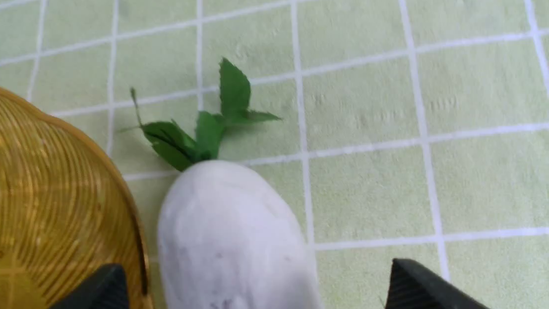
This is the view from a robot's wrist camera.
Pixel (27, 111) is 1.5 in above the work surface.
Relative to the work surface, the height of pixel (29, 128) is 1.3 in.
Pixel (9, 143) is 1.1 in above the work surface.
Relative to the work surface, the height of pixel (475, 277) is 0.0 in.
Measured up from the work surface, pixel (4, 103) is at 1.5 in.
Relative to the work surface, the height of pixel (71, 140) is 1.4 in.
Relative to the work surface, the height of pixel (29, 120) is 1.4 in.
